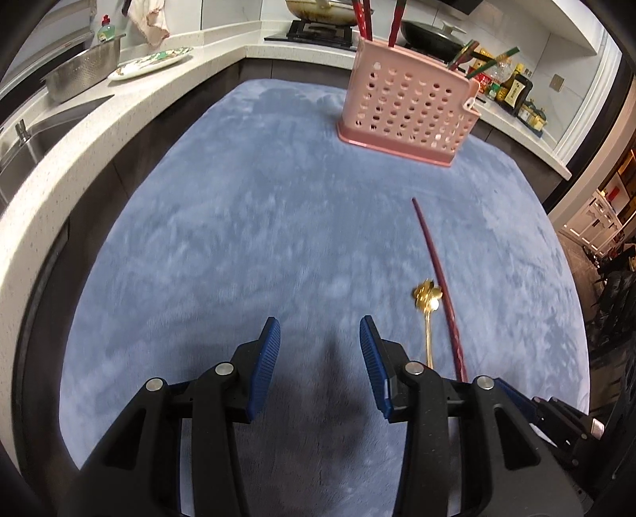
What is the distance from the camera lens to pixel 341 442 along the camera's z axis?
0.130 m

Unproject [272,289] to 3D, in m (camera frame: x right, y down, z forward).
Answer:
(-0.035, 0.023, 0.181)

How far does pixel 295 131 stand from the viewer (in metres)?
0.298

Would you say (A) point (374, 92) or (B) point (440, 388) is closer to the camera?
(B) point (440, 388)

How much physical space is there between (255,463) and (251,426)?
0.092ft

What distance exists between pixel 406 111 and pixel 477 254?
7.57 inches

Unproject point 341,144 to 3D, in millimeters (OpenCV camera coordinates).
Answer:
(30, -150, 298)

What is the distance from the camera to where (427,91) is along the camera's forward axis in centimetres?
22.0

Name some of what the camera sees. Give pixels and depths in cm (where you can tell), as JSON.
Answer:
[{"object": "sink", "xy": [24, 146]}, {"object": "holder", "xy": [409, 111], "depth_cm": 25.1}, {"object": "spoon", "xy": [428, 318], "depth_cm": 18.8}, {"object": "white counter", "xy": [80, 151]}, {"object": "steel colander", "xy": [83, 71]}, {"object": "plate", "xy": [151, 61]}]

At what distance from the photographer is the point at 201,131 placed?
0.904ft

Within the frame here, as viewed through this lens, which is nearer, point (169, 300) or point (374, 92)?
point (169, 300)

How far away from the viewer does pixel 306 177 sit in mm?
251

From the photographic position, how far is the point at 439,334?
7.16 inches

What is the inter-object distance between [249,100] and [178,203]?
0.244 meters

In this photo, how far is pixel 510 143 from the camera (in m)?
0.589

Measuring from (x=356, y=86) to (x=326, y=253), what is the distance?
207 millimetres

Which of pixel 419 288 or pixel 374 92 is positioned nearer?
pixel 419 288

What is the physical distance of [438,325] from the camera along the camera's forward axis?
18.6 cm
